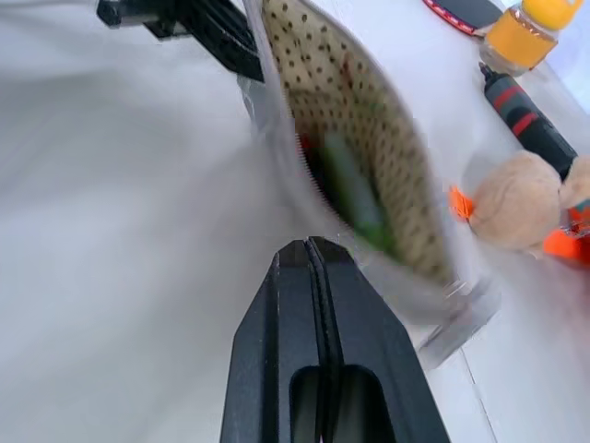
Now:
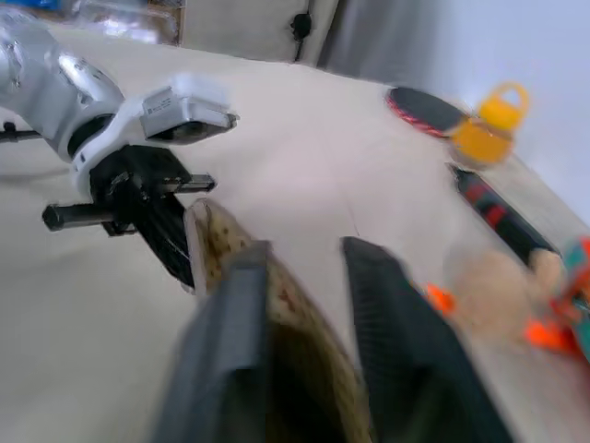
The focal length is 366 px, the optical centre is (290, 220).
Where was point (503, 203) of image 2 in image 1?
[534, 108]
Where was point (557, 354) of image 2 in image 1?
[569, 265]
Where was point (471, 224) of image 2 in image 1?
[496, 131]
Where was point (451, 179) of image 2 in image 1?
[478, 81]
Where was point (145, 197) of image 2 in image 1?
moved
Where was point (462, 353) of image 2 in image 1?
on the gripper
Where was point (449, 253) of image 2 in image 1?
[471, 157]
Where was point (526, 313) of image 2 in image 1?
[554, 219]
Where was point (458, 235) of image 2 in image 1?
[482, 141]
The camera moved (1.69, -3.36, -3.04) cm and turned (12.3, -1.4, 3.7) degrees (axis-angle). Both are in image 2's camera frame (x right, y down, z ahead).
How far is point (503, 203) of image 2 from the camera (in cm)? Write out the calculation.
In image 1: (534, 108)
Lens distortion: small
Without the rotation = (534, 108) rotated by (-12.3, 1.4, -3.7) degrees = (531, 174)
Parallax in y = 174 - 203 = -29 px
Pixels from centre = 174 - 220 = -46 px
Depth = (focal length * move down - pixels from centre * move ahead) / parallax = (366 * (-3.36) - (-46) * (-3.04)) / (-29) = (-1229.76 - 139.84) / (-29) = -1369.6 / (-29) = 47.2 cm
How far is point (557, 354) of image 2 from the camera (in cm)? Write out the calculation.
In image 1: (569, 265)
Lens distortion: small
Without the rotation = (569, 265) rotated by (-12.3, 1.4, -3.7) degrees = (602, 330)
Parallax in x = 602 - 557 = 45 px
Pixels from centre = 602 - 290 = 312 px
Depth = (focal length * move right - pixels from centre * move ahead) / parallax = (366 * 1.69 - 312 * (-3.04)) / 45 = (618.54 - (-948.48)) / 45 = 1567.02 / 45 = 34.8 cm
